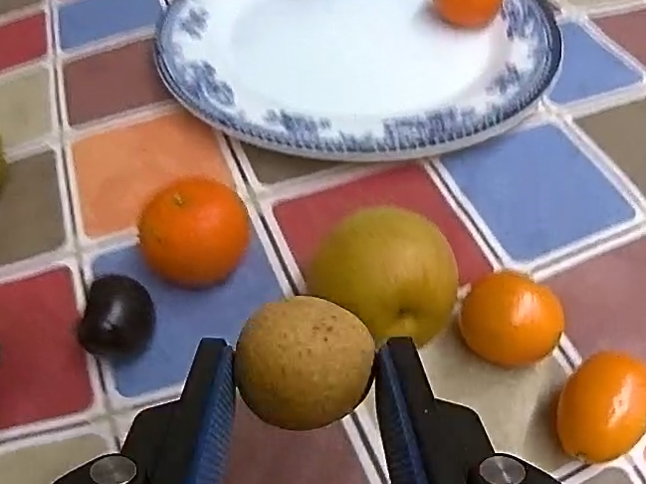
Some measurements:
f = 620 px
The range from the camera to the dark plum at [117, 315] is 19 centimeters.
